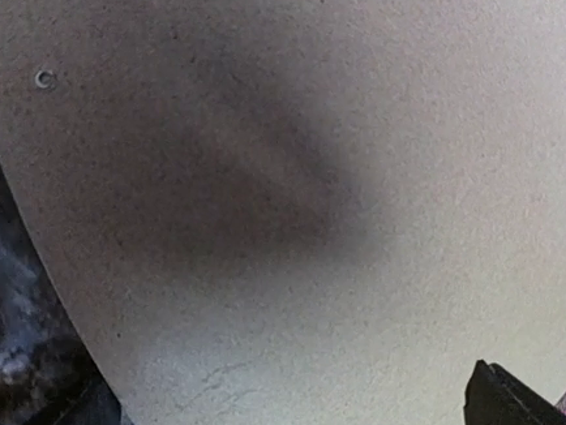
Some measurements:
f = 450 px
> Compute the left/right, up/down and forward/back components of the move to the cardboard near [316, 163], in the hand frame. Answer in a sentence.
0.5 cm right, 4.1 cm up and 3.9 cm forward to get there.
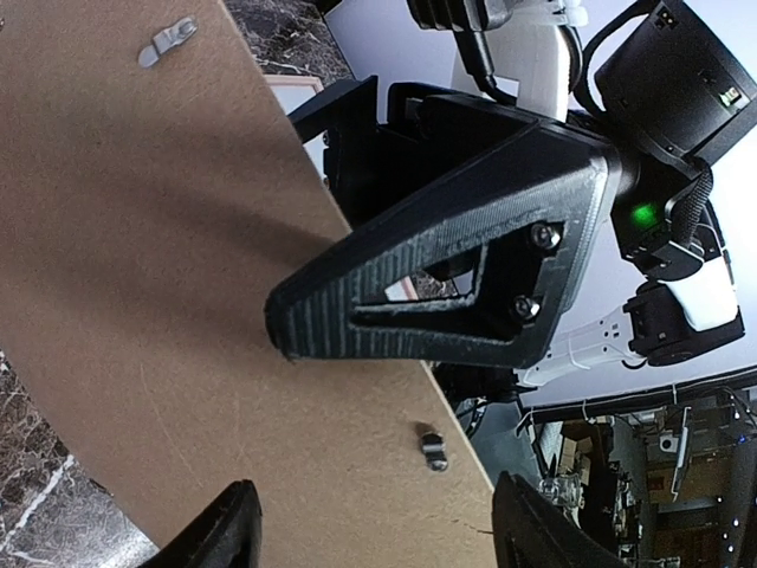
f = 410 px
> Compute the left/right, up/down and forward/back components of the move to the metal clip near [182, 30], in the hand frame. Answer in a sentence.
6.2 cm left, 11.9 cm up and 6.3 cm forward to get there.
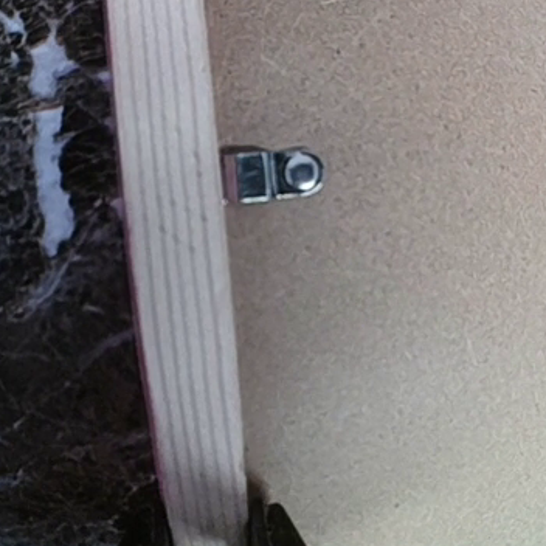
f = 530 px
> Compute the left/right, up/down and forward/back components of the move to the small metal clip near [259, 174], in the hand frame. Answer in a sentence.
0.8 cm right, 6.2 cm up and 2.4 cm forward to get there.
